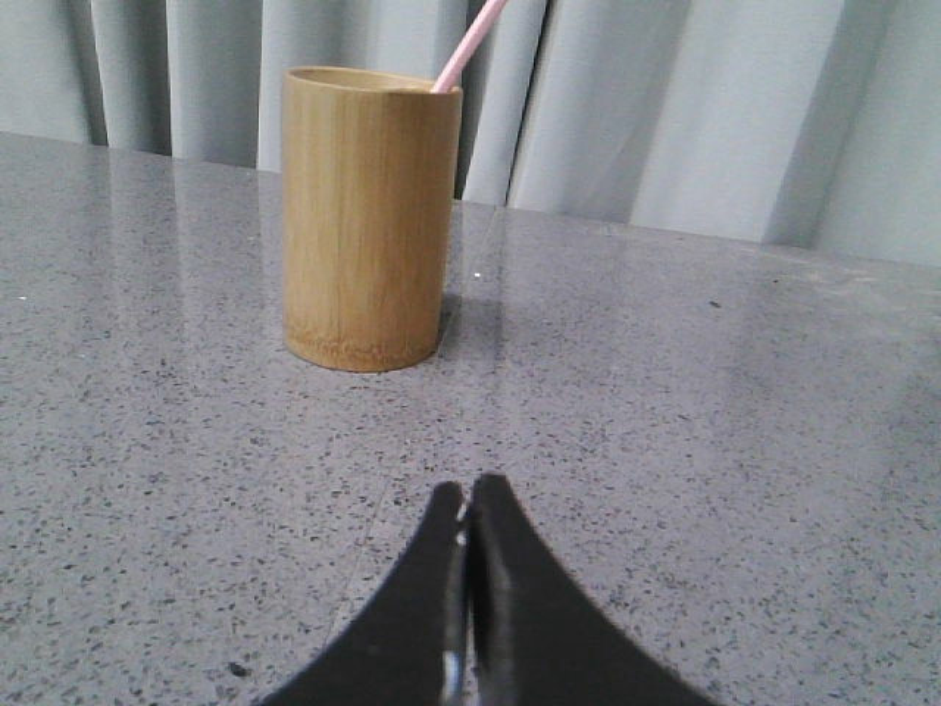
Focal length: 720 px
how much left or right till im lined up with the cylinder
Answer:
0.046 m left, approximately.
In gripper coordinates, how is the chopstick offset from the fingertips?
Answer:
It needs 0.002 m left, 0.079 m up and 0.265 m forward.
How far must you still advance to be level with the cylinder?
Answer:
About 0.209 m.
Where does the cylinder lie vertically with respect to the gripper's line of approach, according to the wrist camera?
Answer:
Moving 0.009 m up aligns it.
